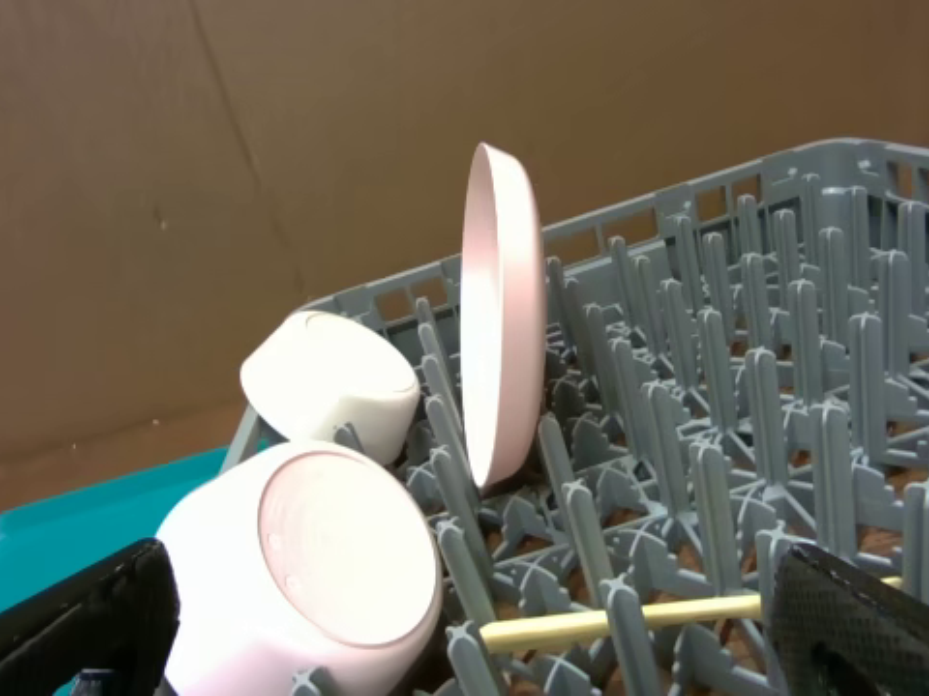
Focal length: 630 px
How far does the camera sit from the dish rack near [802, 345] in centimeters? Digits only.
36.1

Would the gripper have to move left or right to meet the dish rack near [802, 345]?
right

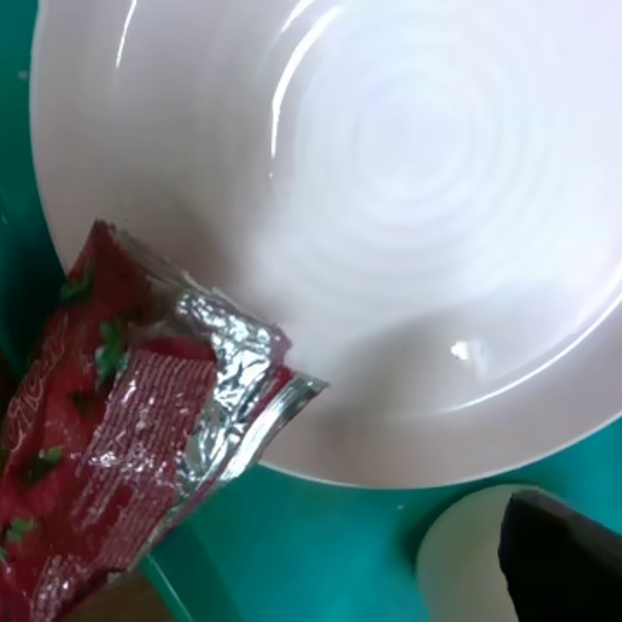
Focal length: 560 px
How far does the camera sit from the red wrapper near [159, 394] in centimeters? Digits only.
12.0

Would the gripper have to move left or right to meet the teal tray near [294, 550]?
right

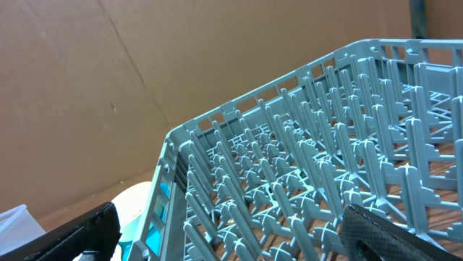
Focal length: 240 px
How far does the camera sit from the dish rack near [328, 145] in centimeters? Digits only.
36.4

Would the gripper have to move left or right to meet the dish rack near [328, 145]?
right

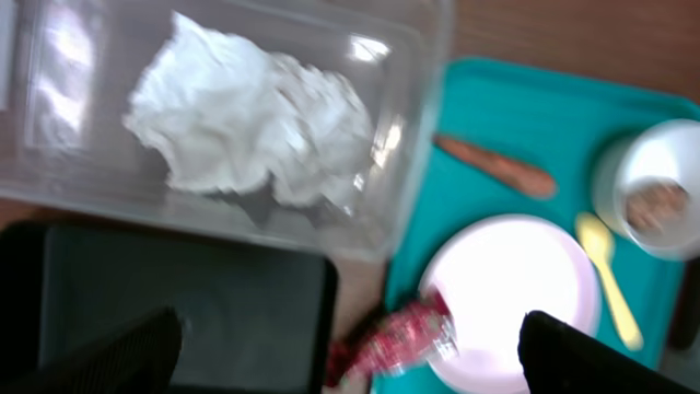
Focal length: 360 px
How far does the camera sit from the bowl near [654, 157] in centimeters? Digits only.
33.9

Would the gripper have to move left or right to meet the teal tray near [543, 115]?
right

